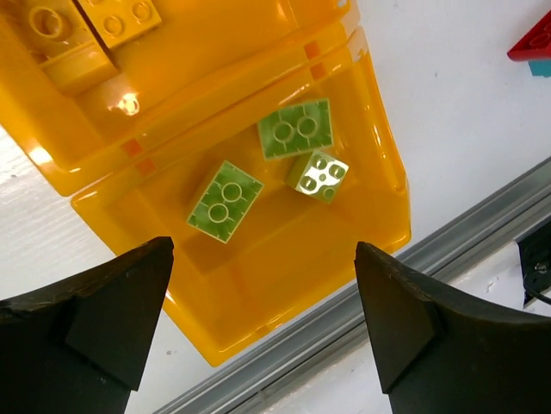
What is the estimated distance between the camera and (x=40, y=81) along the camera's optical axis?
0.502 feet

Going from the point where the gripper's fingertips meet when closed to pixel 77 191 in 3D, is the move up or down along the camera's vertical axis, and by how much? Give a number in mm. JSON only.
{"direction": "up", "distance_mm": 24}

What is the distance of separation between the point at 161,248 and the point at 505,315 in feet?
0.382

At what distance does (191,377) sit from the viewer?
28.8 cm

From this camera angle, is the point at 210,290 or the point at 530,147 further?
the point at 530,147

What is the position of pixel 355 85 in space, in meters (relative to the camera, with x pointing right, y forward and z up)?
(0.048, 0.201, 0.074)

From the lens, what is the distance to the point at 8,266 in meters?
0.211

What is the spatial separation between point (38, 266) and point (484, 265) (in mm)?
398

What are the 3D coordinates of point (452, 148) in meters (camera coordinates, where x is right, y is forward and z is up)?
(0.155, 0.294, 0.054)

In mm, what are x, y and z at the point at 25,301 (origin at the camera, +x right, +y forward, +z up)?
(-59, 79, -21)

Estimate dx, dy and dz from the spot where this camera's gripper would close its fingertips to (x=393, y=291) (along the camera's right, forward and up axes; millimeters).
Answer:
(41, -50, -8)

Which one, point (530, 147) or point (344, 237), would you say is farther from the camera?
point (530, 147)

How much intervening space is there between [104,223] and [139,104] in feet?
0.288

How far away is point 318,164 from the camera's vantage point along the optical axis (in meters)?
0.231

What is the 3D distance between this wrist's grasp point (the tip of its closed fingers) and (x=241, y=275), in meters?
0.093

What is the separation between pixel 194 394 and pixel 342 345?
0.147 meters

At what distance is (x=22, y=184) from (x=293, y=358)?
26.1cm

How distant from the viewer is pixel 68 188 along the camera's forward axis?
0.136 metres

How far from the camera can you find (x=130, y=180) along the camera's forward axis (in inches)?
5.65

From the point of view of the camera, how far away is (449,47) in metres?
0.259

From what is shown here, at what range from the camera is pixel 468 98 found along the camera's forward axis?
28.2cm

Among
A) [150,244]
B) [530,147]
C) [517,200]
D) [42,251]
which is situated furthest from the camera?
[517,200]

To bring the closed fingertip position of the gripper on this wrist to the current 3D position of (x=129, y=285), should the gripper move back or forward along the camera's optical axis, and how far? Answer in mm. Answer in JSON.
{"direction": "back", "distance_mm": 41}

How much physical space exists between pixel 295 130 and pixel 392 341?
148 millimetres

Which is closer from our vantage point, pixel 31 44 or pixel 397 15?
pixel 31 44

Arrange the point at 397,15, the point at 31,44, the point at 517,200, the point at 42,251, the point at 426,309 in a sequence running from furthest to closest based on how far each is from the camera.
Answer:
the point at 517,200 → the point at 397,15 → the point at 42,251 → the point at 31,44 → the point at 426,309

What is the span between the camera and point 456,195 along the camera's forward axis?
0.315 metres
